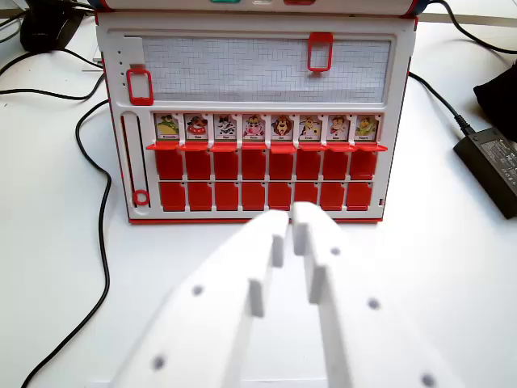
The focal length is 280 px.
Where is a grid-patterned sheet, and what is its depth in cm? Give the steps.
Pixel: (192, 69)
Opposite edges: (148, 68), (385, 71)
Size in the image = sqrt((385 - 148)^2 + (71 - 68)^2) = 237 px
True size: about 24.2 cm
Distance = focal length * true size / size in the image = 280 * 24.2 / 237 = 28.6 cm
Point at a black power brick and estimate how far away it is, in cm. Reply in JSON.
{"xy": [485, 151], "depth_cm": 37.7}
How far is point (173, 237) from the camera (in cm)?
33.5
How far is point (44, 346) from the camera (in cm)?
27.1
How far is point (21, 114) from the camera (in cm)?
41.5
